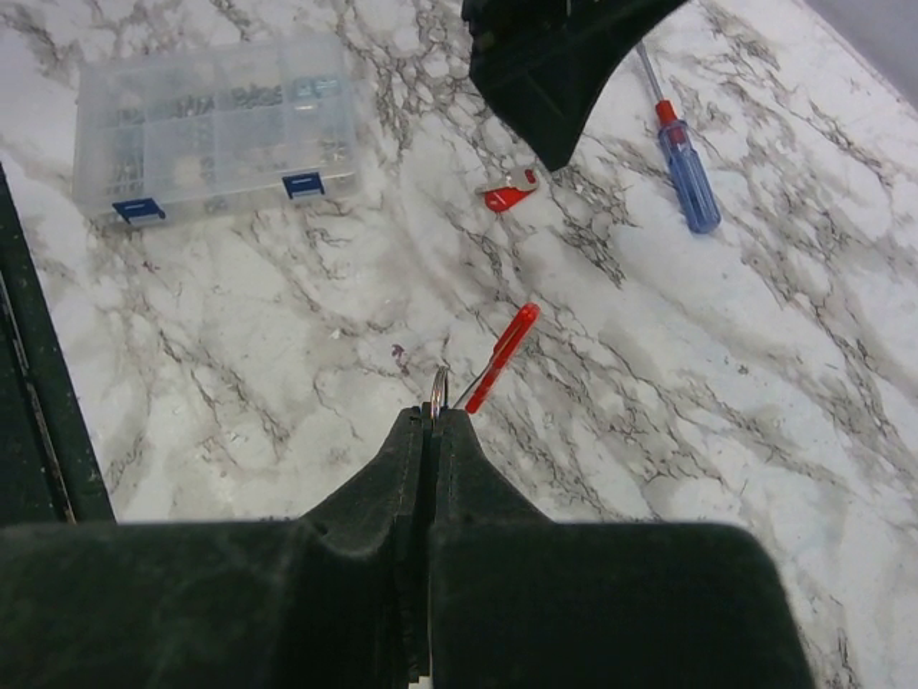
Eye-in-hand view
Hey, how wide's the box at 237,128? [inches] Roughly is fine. 8 in
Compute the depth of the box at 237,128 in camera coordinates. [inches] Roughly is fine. 16 in
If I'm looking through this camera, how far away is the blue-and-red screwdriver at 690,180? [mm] 436 mm
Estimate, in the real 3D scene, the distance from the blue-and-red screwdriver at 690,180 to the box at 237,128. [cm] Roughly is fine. 35 cm
